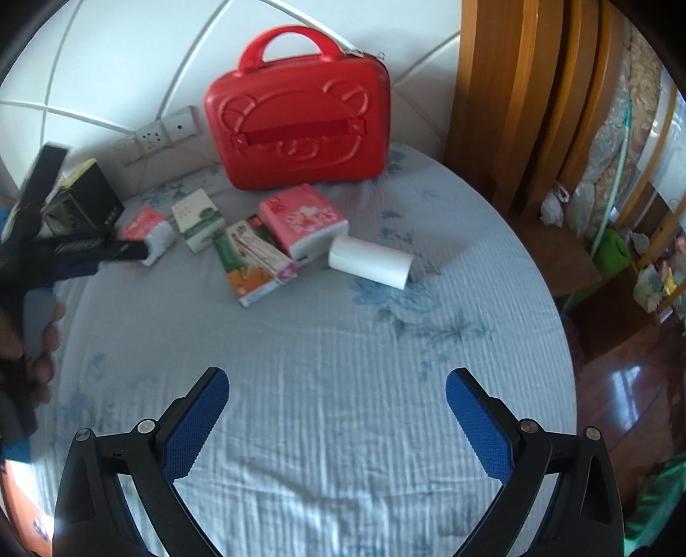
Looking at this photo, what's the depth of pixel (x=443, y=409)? 24.7 cm.
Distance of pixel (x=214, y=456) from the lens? 23.4 cm.
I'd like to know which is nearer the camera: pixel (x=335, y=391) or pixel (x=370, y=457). Pixel (x=370, y=457).
